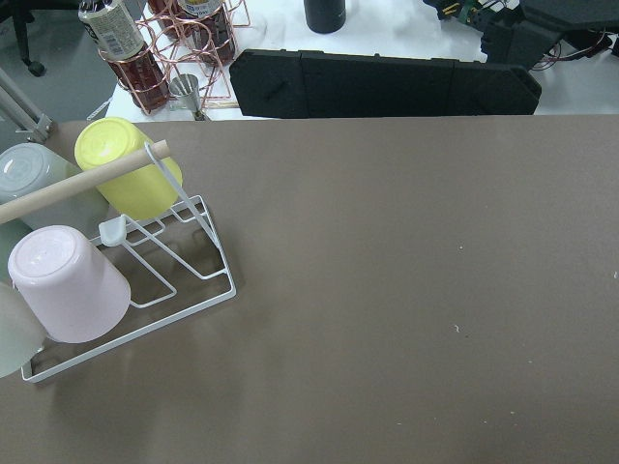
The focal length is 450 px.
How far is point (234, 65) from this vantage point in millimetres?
591

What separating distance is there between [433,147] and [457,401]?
0.283 m

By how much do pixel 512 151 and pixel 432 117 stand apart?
0.101 m

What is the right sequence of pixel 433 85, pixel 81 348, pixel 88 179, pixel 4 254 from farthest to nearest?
pixel 433 85 → pixel 81 348 → pixel 4 254 → pixel 88 179

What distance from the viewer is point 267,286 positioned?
477mm

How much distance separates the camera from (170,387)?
17.35 inches

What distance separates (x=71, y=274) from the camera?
333mm

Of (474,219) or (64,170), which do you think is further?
(474,219)

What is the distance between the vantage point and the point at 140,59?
64.8cm

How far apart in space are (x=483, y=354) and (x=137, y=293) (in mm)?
359

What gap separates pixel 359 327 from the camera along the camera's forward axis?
0.446m

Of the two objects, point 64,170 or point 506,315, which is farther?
point 506,315

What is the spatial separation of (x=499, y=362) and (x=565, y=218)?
0.173 m

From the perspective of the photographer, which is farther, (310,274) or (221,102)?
(221,102)

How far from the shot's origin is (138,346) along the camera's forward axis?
1.520 feet

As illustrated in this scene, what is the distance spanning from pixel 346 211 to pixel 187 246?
0.185 m

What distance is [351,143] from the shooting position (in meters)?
0.547

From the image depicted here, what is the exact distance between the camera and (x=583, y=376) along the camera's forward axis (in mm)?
402

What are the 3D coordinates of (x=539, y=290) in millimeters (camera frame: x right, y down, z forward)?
(225, 55, 441)

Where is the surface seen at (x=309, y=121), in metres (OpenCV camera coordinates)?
(-0.001, -0.144, 0.570)

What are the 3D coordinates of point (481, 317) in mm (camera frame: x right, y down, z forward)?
(166, 80, 436)

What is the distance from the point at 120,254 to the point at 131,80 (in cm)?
29.2

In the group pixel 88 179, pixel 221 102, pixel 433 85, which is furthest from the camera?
pixel 221 102
